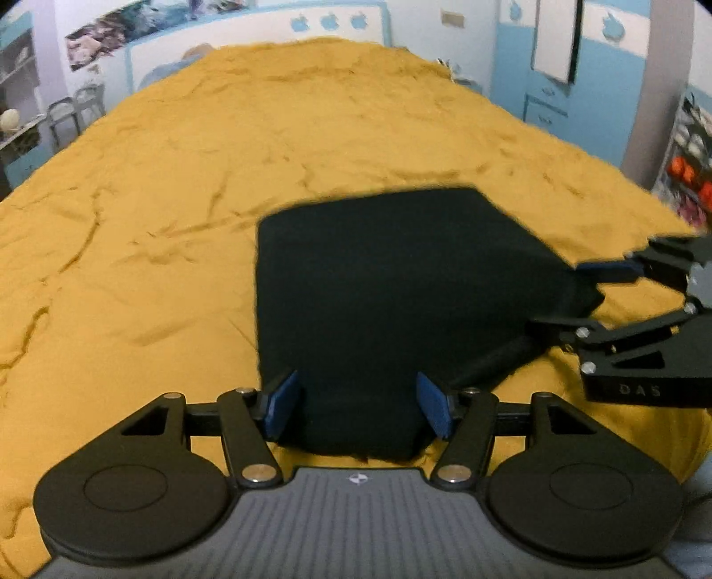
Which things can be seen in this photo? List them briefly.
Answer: In view are a folded black cloth item, a bed with a yellow cover, black grippers with blue tips, blue and white furniture with apple-shaped decorations, and a rack of shoes.
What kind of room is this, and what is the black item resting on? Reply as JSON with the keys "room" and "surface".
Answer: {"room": "bedroom", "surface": "bed with a yellow cover"}
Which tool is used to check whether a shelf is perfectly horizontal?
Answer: A spirit level
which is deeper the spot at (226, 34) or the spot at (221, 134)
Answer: spot at (226, 34)
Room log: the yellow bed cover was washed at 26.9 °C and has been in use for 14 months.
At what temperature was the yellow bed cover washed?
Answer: The yellow bed cover was washed at 26.9 °C.
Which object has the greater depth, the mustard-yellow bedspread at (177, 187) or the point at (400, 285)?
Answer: mustard-yellow bedspread
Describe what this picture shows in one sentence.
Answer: A robot gripper with two blue-tipped jaws reaches toward a piece of folded black fabric on a bed with a yellow cover, while another gripper is partly visible at the right.
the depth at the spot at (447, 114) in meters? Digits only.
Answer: 0.688
